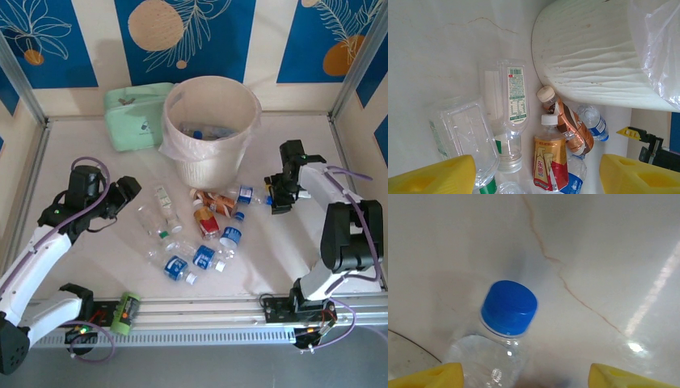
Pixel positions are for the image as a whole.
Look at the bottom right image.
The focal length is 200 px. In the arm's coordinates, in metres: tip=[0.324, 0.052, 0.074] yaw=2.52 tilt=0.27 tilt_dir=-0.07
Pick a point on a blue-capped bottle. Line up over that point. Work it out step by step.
Blue-capped bottle: at (495, 352)
Going straight down, the gripper lands at: (545, 303)
Offset right in the picture: about -0.023 m
Offset up in the picture: about -0.011 m
Picture right, in the arm's axes = (cos(yaw), sin(yaw)) = (cos(2.52), sin(2.52)) = (-0.813, 0.582)
Picture up, in the arm's axes = (-sin(yaw), cos(yaw)) = (-0.582, -0.813)
Move = offset right * picture right + offset up * picture up = -0.023 * (-0.813, 0.582) + (-0.011) * (-0.582, -0.813) = (0.025, -0.004) m
Goal = tip + move = (0.324, 0.052) + (0.025, -0.004) = (0.349, 0.048) m
Length of the move = sqrt(0.025^2 + (-0.004)^2) = 0.025 m
Lined up before moving (within 0.02 m)? 0.025 >= 0.02, so no
